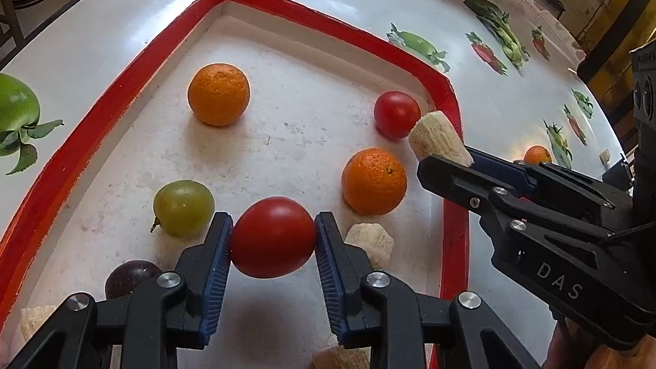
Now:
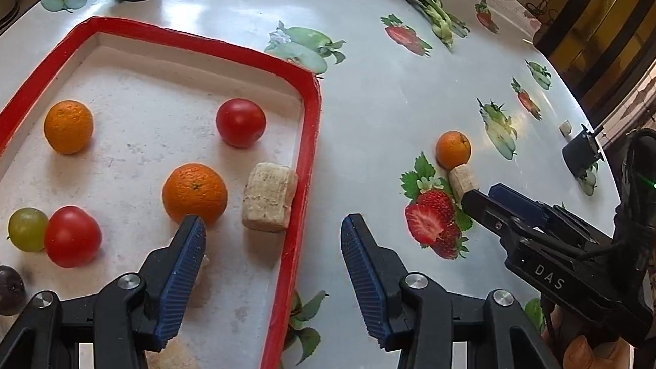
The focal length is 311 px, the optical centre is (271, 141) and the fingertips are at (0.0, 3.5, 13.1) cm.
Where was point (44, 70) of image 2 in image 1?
[175, 29]
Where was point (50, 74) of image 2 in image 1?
[180, 34]
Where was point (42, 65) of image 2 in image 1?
[174, 23]
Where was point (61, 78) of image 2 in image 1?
[188, 42]
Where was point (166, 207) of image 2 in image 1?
[346, 192]
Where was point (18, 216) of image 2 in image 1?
[173, 190]
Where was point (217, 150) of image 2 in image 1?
[373, 139]
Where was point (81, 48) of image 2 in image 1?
[209, 14]
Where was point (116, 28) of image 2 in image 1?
out of view
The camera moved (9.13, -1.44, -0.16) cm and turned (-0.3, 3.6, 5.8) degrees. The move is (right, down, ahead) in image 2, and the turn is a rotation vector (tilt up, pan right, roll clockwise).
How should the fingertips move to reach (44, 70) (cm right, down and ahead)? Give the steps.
In image 1: (175, 29)
Lens distortion: too large to triangulate
Depth ≈ 18.4 cm
Right of the camera ≈ -17.2 cm
Down from the camera ≈ -5.3 cm
From the fingertips = (right, down, depth) - fingertips = (-17.2, -5.3, 18.4) - (0.0, 3.5, 13.1) = (-17.2, -8.8, 5.3) cm
Is that point where the fingertips would close? no
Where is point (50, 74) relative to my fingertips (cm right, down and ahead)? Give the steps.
In image 1: (180, 34)
Lens distortion: too large to triangulate
Depth ≈ 19.1 cm
Right of the camera ≈ -17.1 cm
Down from the camera ≈ -5.2 cm
From the fingertips = (right, down, depth) - fingertips = (-17.1, -5.2, 19.1) - (0.0, 3.5, 13.1) = (-17.1, -8.7, 6.0) cm
Is that point where the fingertips would close? no
